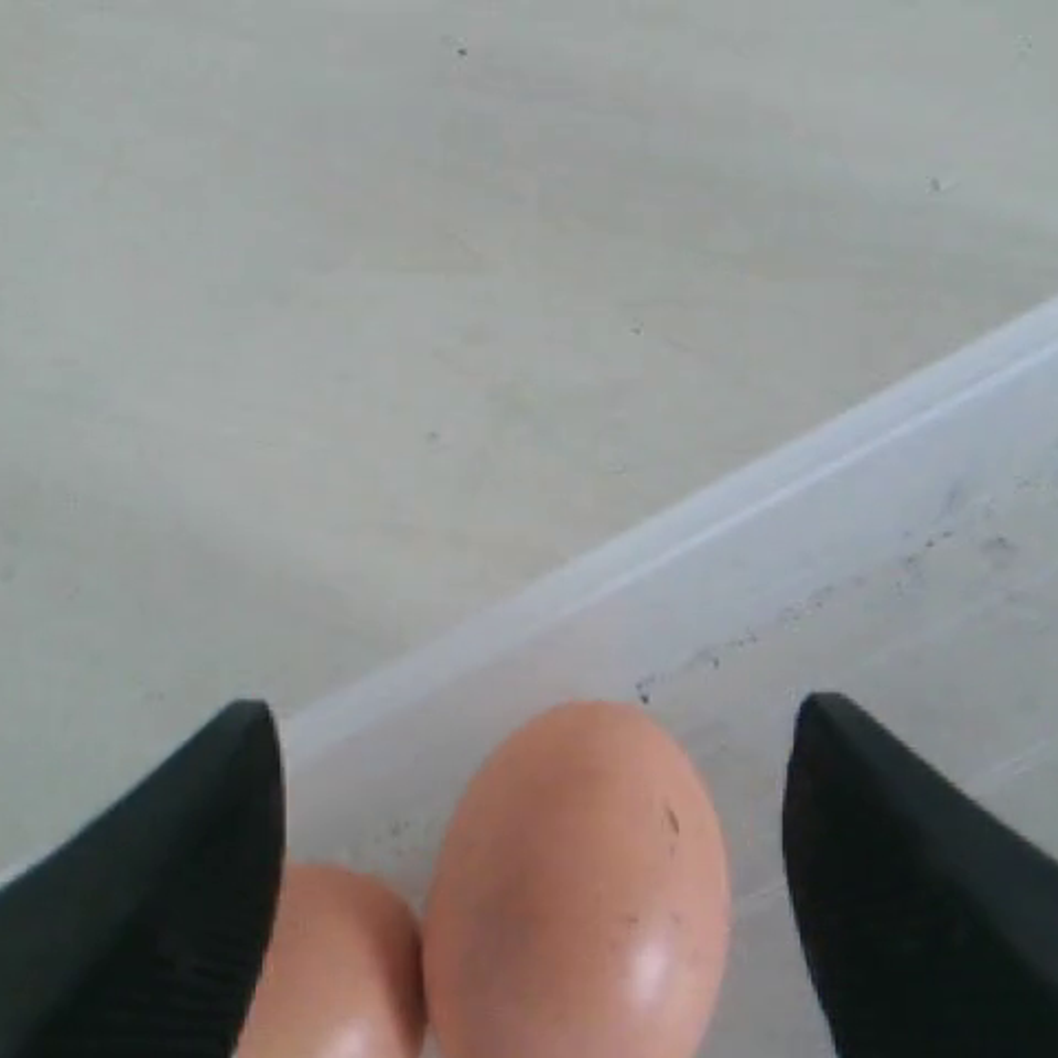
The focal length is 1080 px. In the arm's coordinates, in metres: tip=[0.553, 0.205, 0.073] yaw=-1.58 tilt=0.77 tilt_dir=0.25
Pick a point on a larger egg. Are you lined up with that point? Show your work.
Larger egg: pixel (580, 884)
Where the gripper would land if lowered straight down: (574, 796)
Gap right in the image ≈ 0.001 m
Gap up in the image ≈ -0.011 m
Image right, in the arm's axes = (cos(yaw), sin(yaw)) = (cos(-1.58), sin(-1.58)) = (-0.009, -1.000)
Image up, in the arm's axes = (-sin(yaw), cos(yaw)) = (1.000, -0.009)
Move = gap right × image right + gap up × image up = 0.001 × (-0.009, -1.000) + (-0.011) × (1.000, -0.009) = (-0.011, -0.001) m
New position = tip + move = (0.553, 0.205) + (-0.011, -0.001) = (0.542, 0.204) m
Length of the move = √((-0.011)² + (-0.001)²) = 0.011 m
Lined up (within 0.02 m)? 0.011 < 0.02, so yes
